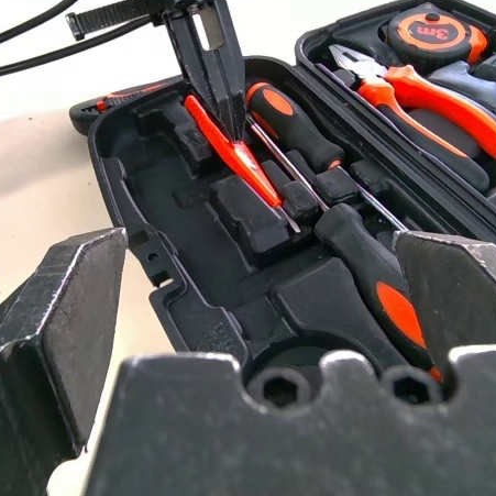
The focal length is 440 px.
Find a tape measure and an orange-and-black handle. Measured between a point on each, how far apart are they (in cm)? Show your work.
Tape measure: at (429, 39), depth ≈ 27.3 cm
Orange-and-black handle: at (275, 111), depth ≈ 24.6 cm
Difference across the image ≈ 11.3 cm
Depth difference = 27.3 - 24.6 = 2.7 cm
Straight-line distance = √(difference across the image² + depth difference²) = √(11.3² + 2.7²) = 11.6 cm
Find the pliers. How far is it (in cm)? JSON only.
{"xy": [393, 89], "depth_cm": 24.4}
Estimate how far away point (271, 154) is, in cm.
24.1
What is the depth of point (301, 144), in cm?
23.4
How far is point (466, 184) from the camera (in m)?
0.194
